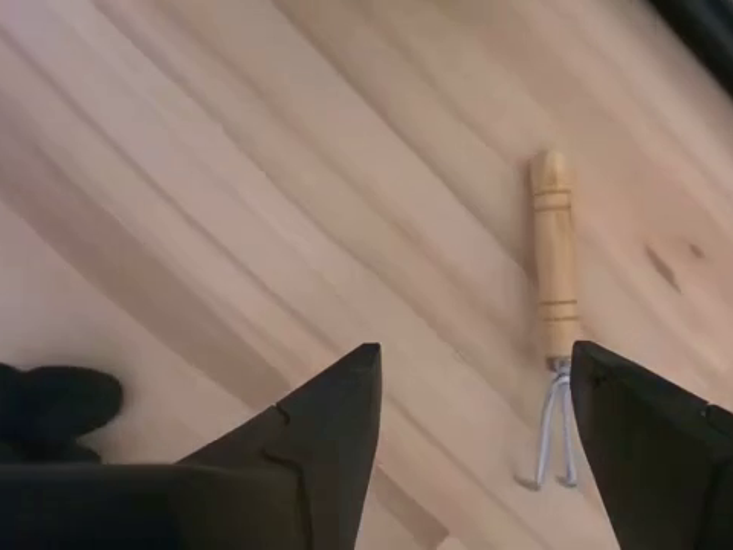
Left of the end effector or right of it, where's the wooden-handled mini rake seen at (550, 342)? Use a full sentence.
Aligning the TCP with the wooden-handled mini rake seen at (550, 342) requires a shift to the right.
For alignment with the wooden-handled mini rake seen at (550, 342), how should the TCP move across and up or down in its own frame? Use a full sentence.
The sideways and vertical offset from the gripper's axis to the wooden-handled mini rake seen at (550, 342) is 4.3 centimeters to the right and 5.1 centimeters down.
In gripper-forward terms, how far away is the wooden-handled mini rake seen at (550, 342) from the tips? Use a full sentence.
The axial distance from the jaws to the wooden-handled mini rake seen at (550, 342) is 10.5 centimeters.
